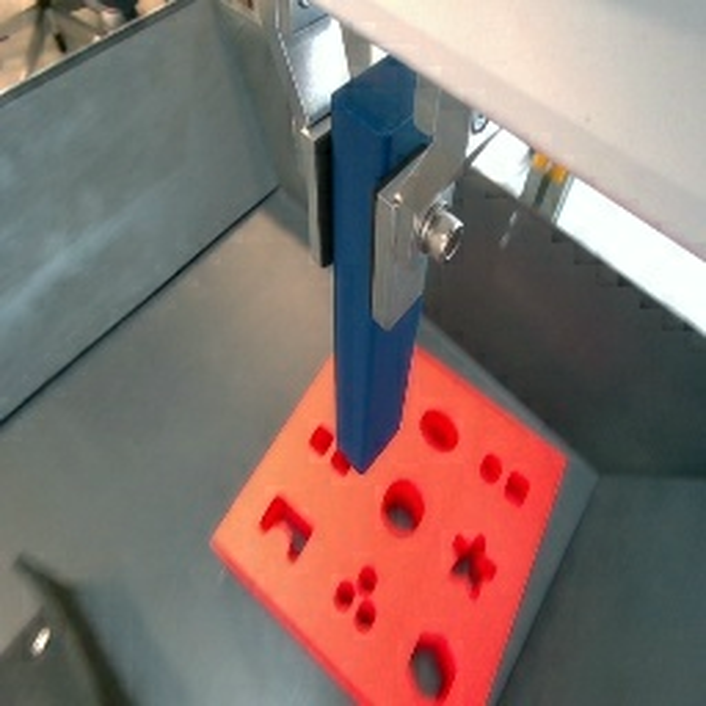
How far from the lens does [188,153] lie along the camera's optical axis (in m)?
0.549

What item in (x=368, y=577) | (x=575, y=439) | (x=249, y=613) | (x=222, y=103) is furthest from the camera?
(x=222, y=103)

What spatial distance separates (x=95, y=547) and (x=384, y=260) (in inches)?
15.96

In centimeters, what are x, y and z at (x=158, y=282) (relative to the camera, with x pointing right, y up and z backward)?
(-23.2, 6.6, -53.4)

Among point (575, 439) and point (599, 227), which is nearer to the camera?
point (575, 439)

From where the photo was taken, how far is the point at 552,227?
38.9 centimetres

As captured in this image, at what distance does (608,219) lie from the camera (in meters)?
0.505

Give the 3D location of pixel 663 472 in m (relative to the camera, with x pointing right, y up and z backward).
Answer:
(0.297, -0.084, -0.398)

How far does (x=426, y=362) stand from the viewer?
17.26 inches

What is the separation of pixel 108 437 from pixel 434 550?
0.343 meters

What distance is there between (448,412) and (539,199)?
0.644 ft

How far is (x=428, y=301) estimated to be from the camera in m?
0.510

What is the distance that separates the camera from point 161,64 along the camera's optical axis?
0.525 m

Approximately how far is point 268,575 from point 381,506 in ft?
0.342

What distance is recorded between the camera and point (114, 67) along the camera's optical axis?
1.639ft

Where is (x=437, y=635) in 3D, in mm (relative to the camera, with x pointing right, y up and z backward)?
(72, -165, -333)

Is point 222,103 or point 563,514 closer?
point 563,514

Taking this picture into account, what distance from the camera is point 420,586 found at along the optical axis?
13.69 inches

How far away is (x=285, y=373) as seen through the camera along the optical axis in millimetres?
488

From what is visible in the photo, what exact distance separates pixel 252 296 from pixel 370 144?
1.418ft

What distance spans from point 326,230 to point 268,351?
0.362 metres

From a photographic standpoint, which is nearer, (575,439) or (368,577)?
(368,577)

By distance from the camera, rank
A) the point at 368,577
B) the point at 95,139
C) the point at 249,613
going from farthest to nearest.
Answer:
the point at 95,139, the point at 249,613, the point at 368,577
